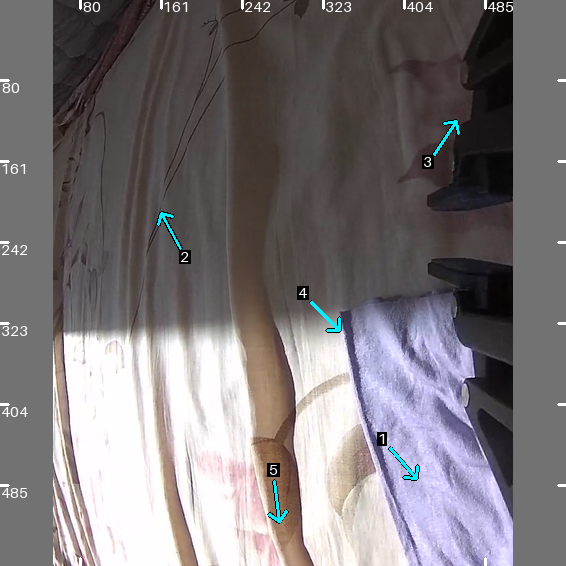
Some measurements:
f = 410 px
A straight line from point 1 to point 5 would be 11.1 cm long.
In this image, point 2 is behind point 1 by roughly 22.0 cm.
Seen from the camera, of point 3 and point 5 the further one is point 5.
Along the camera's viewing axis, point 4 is 22.9 cm out.
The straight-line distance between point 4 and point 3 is 13.2 cm.
